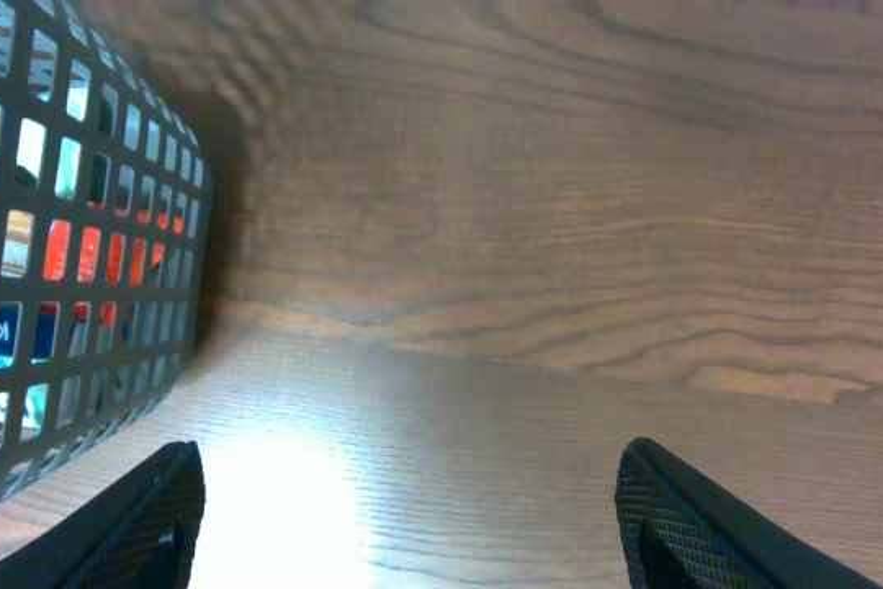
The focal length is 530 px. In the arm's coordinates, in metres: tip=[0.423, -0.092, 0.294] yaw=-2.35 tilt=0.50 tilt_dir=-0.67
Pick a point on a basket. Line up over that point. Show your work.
Basket: pixel (54, 170)
Where the gripper would land: (441, 366)
Error right in the image ≈ -0.155 m
Error up in the image ≈ 0.090 m
Image right, in the arm's axes = (cos(yaw), sin(yaw)) = (cos(-2.35), sin(-2.35)) = (-0.703, -0.711)
Image up, in the arm's axes = (-sin(yaw), cos(yaw)) = (0.711, -0.703)
Move = error right * image right + error up * image up = -0.155 * (-0.703, -0.711) + 0.090 * (0.711, -0.703) = (0.173, 0.047) m
New position = tip + move = (0.423, -0.092) + (0.173, 0.047) = (0.596, -0.045) m
Distance to move = sqrt(0.173^2 + 0.047^2) = 0.179 m
Lined up before the move (within 0.02 m)? 0.179 >= 0.02, so no
